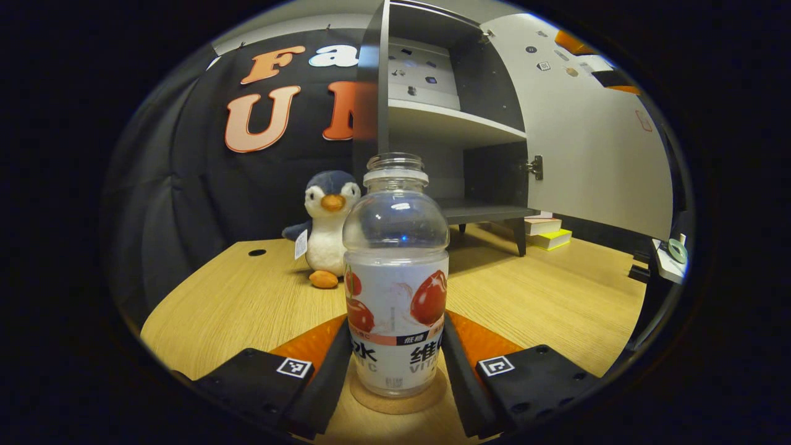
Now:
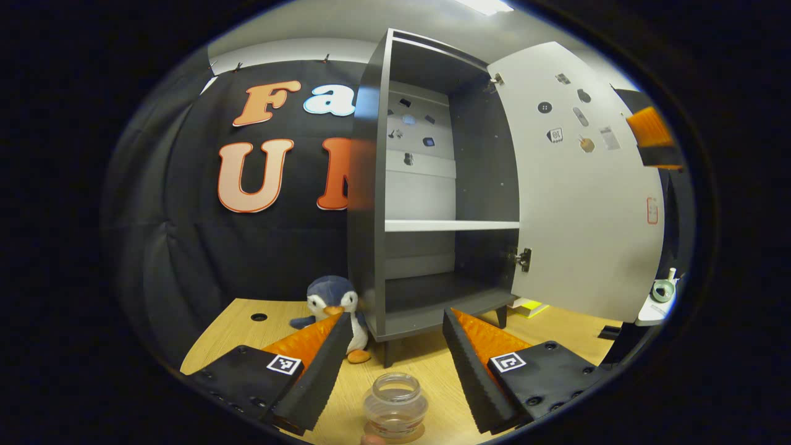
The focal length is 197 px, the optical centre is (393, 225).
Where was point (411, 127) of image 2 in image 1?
[413, 68]
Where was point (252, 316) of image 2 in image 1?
[249, 253]
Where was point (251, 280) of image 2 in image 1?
[254, 220]
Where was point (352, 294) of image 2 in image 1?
[354, 186]
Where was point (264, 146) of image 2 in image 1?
[272, 93]
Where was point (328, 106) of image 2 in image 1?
[332, 60]
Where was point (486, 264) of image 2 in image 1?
[496, 183]
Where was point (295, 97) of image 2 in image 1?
[300, 57]
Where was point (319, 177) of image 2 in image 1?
[325, 114]
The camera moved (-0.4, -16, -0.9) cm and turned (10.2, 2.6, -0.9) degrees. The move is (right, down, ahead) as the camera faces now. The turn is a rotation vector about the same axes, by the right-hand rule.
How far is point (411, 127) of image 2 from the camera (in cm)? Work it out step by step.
In image 1: (413, 68)
Lens distortion: too large to triangulate
Estimated depth ≈ 61.2 cm
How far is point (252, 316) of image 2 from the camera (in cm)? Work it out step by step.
In image 1: (249, 253)
Lens distortion: too large to triangulate
Estimated depth ≈ 43.6 cm
